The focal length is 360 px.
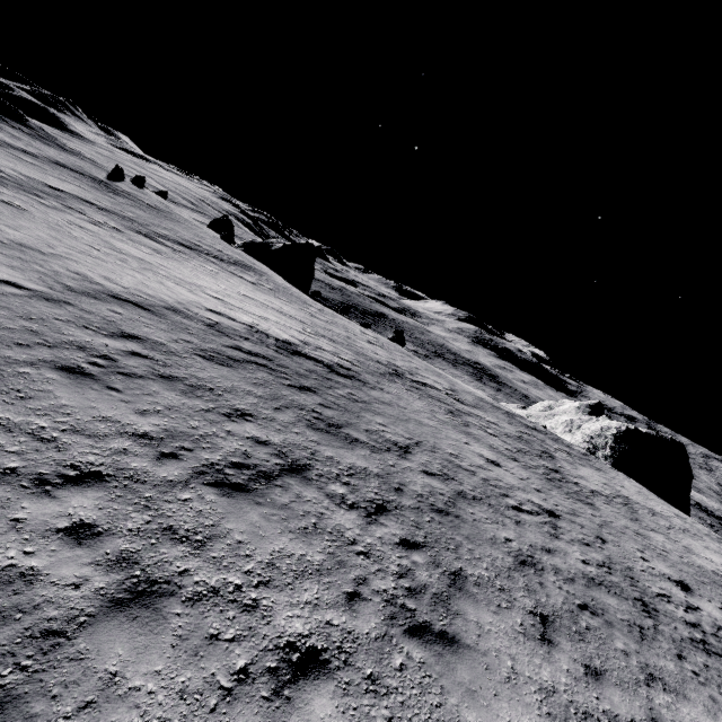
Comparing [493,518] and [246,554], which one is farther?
[493,518]

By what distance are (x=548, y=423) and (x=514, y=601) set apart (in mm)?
38986

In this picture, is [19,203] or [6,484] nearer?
[6,484]

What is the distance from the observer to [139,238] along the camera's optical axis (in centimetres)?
2253

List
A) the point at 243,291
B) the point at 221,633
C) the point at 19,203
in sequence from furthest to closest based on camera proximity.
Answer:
the point at 243,291, the point at 19,203, the point at 221,633

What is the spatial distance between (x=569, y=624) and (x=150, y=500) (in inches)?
357

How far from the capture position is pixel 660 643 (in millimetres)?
9227

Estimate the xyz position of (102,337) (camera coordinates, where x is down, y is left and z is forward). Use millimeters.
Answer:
(-601, 6724, 9375)

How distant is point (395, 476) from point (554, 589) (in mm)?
4756

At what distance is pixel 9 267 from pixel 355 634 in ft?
42.9

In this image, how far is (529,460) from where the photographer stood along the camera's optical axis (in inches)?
771

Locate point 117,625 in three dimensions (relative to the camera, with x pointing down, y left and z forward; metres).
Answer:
(2.90, 2.67, 3.96)

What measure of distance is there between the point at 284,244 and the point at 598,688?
52.4m

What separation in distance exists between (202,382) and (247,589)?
6056 millimetres

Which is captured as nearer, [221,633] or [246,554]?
[221,633]

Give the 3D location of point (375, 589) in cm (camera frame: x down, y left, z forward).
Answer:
(394, -24, 622)

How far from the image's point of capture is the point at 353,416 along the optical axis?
13.0 meters

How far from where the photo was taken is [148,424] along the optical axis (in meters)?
7.20

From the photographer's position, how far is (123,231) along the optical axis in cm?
2208

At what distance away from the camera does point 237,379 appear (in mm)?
11094

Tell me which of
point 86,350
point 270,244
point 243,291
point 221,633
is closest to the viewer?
point 221,633

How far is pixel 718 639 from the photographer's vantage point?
436 inches

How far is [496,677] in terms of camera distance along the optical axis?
19.0 ft
